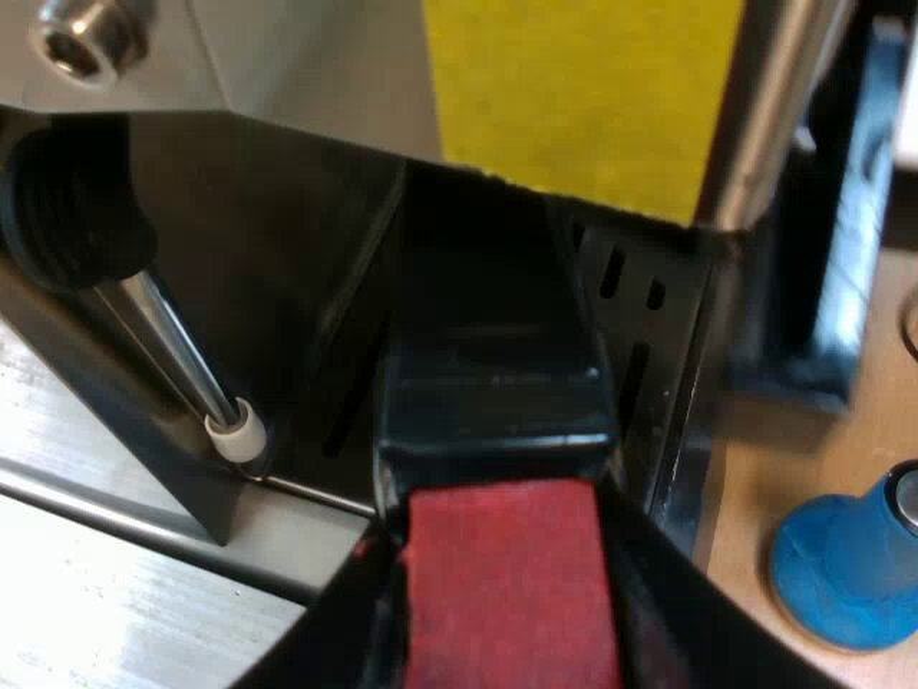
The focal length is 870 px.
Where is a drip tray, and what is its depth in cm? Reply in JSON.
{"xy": [86, 488], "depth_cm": 25.3}
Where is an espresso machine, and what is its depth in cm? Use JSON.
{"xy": [287, 71], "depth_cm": 8.7}
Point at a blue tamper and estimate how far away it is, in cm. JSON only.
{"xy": [846, 569], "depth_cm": 26.2}
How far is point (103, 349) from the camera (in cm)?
17.8
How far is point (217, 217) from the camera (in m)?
0.201
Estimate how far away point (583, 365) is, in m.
0.092
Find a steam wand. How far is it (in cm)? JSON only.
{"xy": [191, 353], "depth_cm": 19.1}
